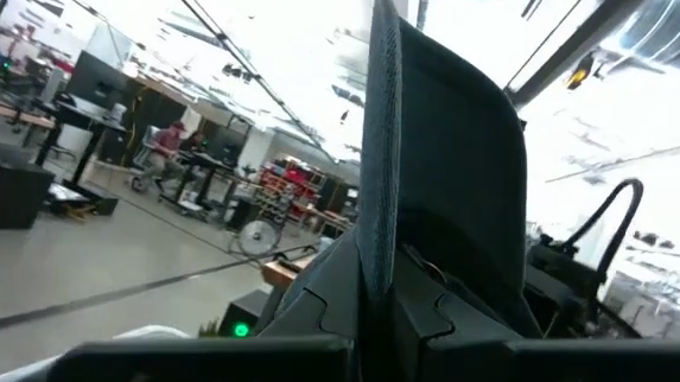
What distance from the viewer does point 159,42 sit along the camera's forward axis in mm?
4844

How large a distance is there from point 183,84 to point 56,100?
1.762 metres

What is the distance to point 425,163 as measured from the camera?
0.172 m

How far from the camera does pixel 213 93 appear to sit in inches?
203.69

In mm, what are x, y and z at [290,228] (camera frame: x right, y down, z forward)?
(-694, 520, 5322)

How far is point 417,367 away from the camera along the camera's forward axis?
6.4 centimetres

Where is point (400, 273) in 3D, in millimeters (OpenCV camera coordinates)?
(13, 18, 84)

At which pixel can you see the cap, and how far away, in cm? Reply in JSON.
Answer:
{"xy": [385, 180], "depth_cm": 8.5}

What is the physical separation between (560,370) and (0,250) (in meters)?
3.463

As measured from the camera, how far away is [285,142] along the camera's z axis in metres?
5.508

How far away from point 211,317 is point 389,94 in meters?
3.191

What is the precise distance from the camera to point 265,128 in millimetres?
5489

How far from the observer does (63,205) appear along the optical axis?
11.848 feet

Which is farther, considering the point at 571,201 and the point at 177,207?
the point at 177,207

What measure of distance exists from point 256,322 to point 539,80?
1948 millimetres

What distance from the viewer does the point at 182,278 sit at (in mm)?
3426

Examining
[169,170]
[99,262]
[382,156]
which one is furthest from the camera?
[169,170]

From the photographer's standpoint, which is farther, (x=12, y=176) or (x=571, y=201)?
(x=571, y=201)
